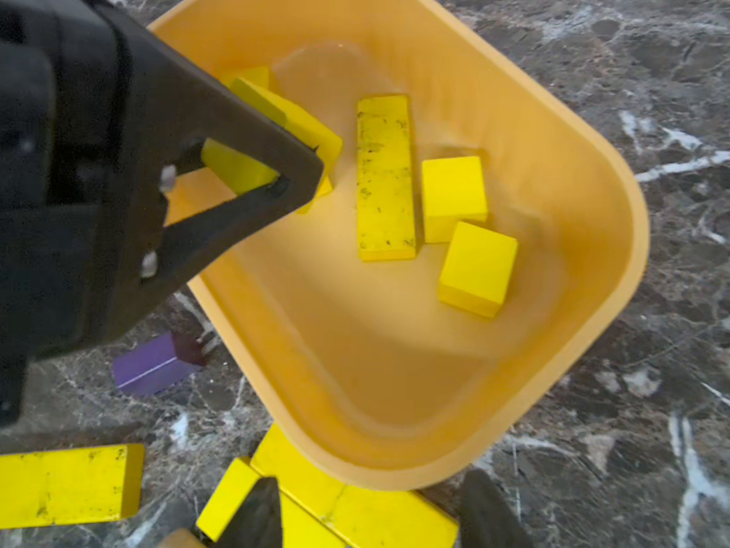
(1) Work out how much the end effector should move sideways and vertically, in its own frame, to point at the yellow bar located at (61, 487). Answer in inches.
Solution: Move 5.6in left and 3.9in down.
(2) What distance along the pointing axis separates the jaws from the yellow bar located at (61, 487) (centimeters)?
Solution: Estimated 7.4cm.
